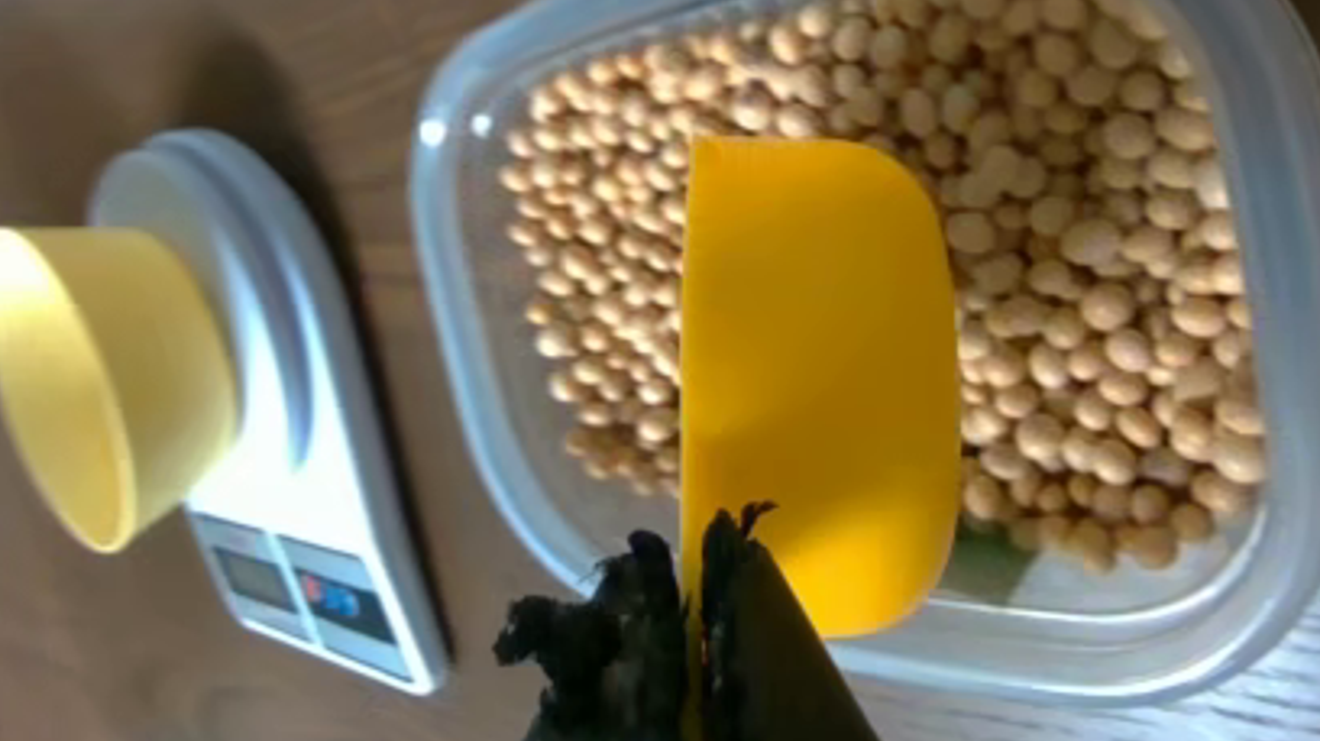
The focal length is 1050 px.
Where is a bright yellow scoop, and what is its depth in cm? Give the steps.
Location: (816, 270)
Edges: (684, 388), (956, 388)
Size in the image = 956 - 684 = 272 px
Physical size ≈ 3.3 cm
Distance from the camera = focal length × physical size / size in the image = 1050 × 3.3 / 272 = 12.7 cm
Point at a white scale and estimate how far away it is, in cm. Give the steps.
Location: (292, 506)
Edges: (176, 129), (353, 671)
Size in the image = √((353 - 176)² + (671 - 129)²) = 570 px
Physical size ≈ 22.3 cm
Distance from the camera = focal length × physical size / size in the image = 1050 × 22.3 / 570 = 41.1 cm
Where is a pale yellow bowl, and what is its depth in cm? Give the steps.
Location: (105, 351)
Edges: (63, 230), (158, 515)
Size in the image = √((158 - 63)² + (515 - 230)²) = 300 px
Physical size ≈ 10.1 cm
Distance from the camera = focal length × physical size / size in the image = 1050 × 10.1 / 300 = 35.4 cm
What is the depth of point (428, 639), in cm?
38.8
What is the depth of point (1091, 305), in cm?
15.7
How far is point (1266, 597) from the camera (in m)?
0.12
